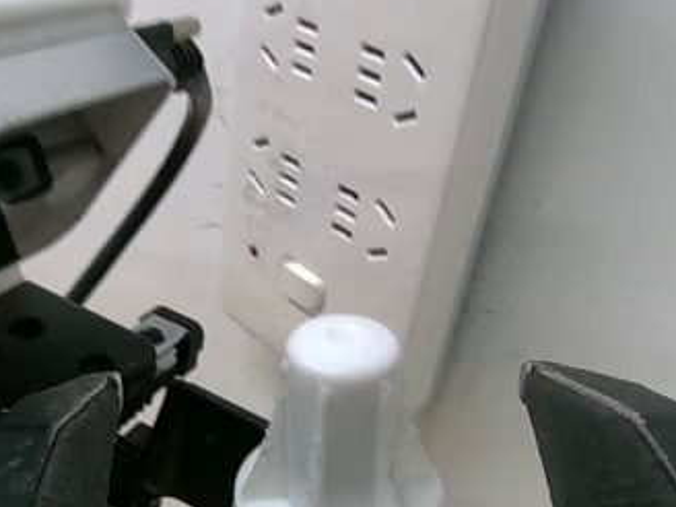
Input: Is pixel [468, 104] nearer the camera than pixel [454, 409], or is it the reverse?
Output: Pixel [468, 104]
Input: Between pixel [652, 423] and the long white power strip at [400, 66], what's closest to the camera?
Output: Pixel [652, 423]
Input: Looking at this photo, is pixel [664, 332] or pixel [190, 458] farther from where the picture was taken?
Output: Pixel [664, 332]
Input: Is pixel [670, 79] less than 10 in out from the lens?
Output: Yes
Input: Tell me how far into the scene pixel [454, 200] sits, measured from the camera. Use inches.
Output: 8.6 in
